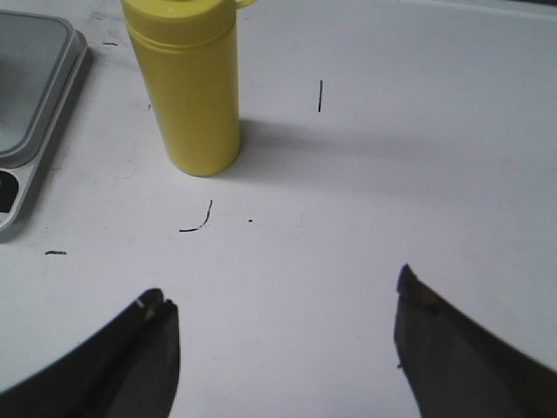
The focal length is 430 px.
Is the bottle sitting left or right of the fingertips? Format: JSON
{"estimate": "left"}
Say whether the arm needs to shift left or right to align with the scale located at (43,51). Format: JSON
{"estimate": "left"}
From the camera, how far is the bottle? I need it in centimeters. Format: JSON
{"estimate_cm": 22.9}
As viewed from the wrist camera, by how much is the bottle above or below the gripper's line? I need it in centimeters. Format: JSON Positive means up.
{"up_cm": 7.0}
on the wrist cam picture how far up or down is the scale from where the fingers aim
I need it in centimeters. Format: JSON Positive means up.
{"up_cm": 5.9}
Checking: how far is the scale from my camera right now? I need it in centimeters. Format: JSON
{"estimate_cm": 36.2}
